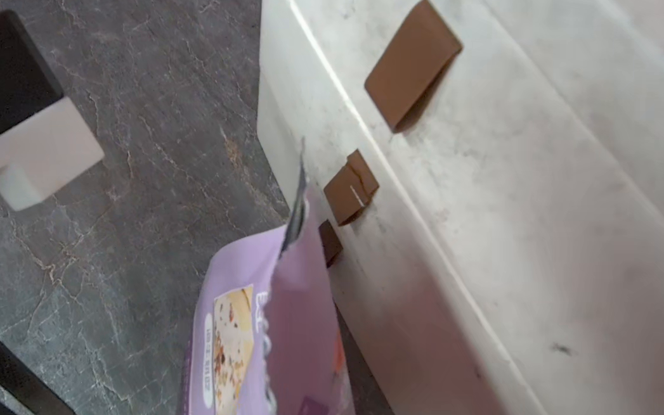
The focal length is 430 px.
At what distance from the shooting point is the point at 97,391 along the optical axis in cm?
25.6

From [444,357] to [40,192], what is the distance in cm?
17.5

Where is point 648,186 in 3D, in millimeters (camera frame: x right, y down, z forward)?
(64, -4, 100)

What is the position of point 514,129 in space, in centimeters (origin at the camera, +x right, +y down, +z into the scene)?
(4.7, -1.9, 12.5)

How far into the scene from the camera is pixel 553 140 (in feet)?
0.379

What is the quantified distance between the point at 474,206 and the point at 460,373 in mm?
83

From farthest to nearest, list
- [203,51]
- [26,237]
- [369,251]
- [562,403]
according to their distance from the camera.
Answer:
[203,51]
[26,237]
[369,251]
[562,403]

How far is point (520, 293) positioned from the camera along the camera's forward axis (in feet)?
0.477

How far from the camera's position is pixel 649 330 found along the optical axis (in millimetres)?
113

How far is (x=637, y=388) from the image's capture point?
4.82 inches

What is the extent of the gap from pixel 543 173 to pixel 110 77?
355 millimetres

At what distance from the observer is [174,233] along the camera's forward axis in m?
0.310

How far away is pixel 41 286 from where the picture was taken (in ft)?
0.898

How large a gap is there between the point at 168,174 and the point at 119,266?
7.9 cm

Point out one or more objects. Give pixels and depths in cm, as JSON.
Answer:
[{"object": "white three-drawer box", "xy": [581, 251], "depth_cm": 12.0}]

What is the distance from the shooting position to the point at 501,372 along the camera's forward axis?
0.169m

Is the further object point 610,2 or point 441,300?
point 441,300
